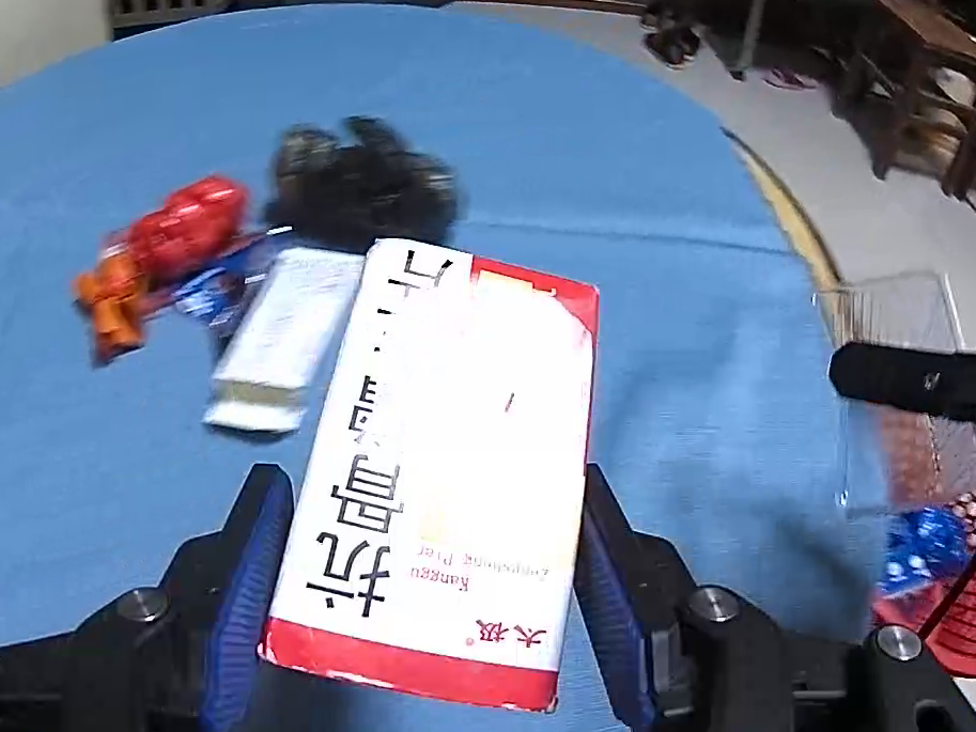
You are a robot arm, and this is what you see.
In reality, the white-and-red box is 4.2 cm wide.
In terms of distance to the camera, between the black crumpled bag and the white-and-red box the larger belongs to the black crumpled bag.
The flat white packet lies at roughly 32.6 cm from the camera.
